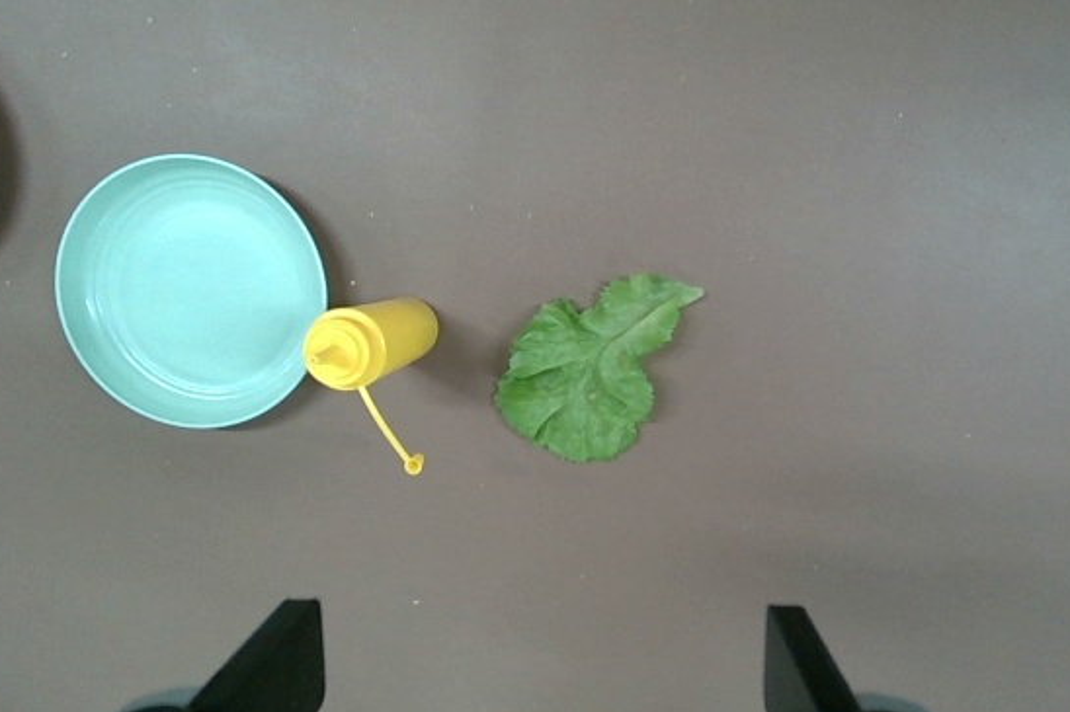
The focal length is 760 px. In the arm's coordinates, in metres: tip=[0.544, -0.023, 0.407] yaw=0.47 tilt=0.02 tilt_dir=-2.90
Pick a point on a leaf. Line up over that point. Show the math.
Leaf: pixel (576, 391)
Where the gripper would land: (593, 368)
Offset right in the image ≈ -0.012 m
Offset up in the image ≈ -0.016 m
Image right, in the arm's axes = (cos(yaw), sin(yaw)) = (cos(0.47), sin(0.47)) = (0.892, 0.453)
Image up, in the arm's axes = (-sin(yaw), cos(yaw)) = (-0.453, 0.892)
Move = offset right * image right + offset up * image up = -0.012 * (0.892, 0.453) + (-0.016) * (-0.453, 0.892) = (-0.003, -0.020) m
New position = tip + move = (0.544, -0.023) + (-0.003, -0.020) = (0.541, -0.043) m
Distance to move = sqrt((-0.003)^2 + (-0.020)^2) = 0.02022 m
Lined up before moving (within 0.02 m)? 0.02022 >= 0.02, so no
